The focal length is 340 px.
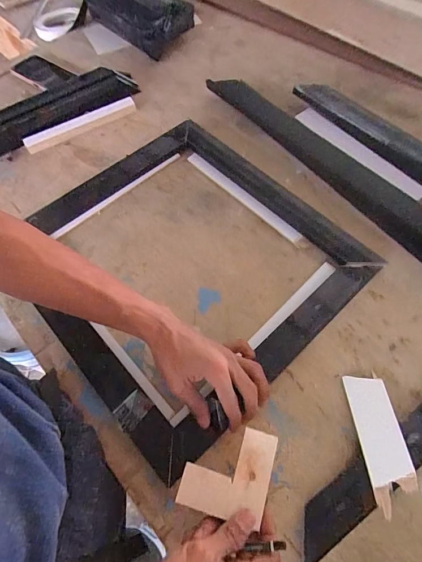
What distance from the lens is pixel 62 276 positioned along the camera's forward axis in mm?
365

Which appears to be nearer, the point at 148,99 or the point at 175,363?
the point at 175,363

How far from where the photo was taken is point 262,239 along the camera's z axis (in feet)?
1.81

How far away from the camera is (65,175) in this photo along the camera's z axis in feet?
2.00

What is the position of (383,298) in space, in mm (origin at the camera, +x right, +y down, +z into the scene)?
(258, 26, 505)

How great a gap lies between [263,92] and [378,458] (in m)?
0.67

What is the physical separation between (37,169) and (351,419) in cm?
66.1

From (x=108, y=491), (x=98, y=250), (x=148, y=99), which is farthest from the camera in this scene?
(x=148, y=99)

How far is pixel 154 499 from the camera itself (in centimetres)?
39.4

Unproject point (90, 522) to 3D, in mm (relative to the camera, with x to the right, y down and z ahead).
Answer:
(-126, 252, 351)

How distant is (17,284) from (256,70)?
71.1cm

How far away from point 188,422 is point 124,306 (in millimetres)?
168

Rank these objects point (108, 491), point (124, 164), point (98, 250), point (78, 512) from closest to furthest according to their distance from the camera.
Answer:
1. point (78, 512)
2. point (108, 491)
3. point (98, 250)
4. point (124, 164)

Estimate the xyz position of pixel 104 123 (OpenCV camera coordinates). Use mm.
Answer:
(-211, -313, 669)

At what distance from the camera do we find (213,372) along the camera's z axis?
1.245ft

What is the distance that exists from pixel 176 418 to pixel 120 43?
0.83m

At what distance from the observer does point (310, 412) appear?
434 mm

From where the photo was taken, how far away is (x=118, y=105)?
2.229ft

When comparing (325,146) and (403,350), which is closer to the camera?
(403,350)

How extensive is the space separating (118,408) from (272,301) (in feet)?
0.84

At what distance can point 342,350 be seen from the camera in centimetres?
47.2

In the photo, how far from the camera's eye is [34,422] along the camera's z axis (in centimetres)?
32.3

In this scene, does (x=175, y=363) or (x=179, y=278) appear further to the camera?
(x=179, y=278)
